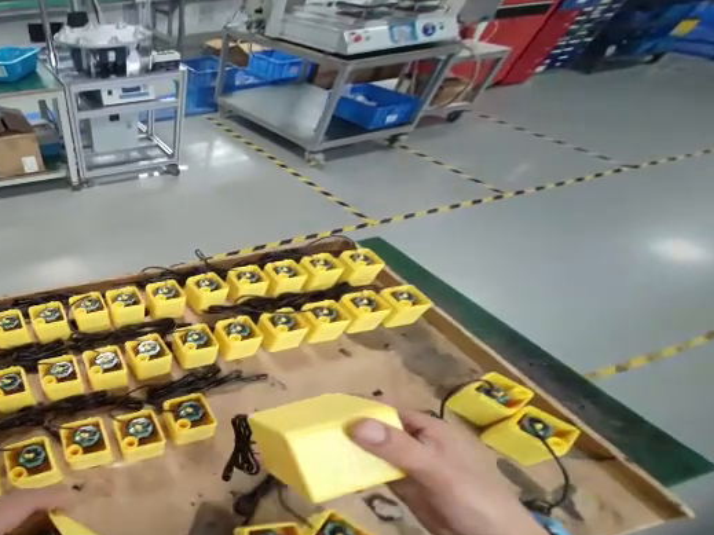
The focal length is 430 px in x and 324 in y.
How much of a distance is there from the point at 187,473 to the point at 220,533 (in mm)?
95

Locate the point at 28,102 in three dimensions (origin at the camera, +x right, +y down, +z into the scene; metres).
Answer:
(-1.859, -1.411, 2.237)

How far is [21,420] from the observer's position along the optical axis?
48.2cm

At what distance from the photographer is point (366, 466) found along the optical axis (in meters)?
0.277

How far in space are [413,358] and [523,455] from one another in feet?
0.729

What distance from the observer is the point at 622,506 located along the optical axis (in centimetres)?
77.2

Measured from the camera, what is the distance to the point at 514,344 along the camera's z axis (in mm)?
1012

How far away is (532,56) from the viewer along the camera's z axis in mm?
4753

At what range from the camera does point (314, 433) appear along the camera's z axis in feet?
0.869

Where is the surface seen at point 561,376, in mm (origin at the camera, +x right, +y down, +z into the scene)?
(319, 260, 1003)

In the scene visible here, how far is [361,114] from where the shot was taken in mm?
3346

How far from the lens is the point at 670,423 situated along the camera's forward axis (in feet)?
5.781

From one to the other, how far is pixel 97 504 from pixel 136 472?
73 millimetres

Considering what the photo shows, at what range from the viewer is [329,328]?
2.559ft

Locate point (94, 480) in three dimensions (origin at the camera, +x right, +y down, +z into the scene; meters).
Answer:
(-0.312, 0.379, 0.470)
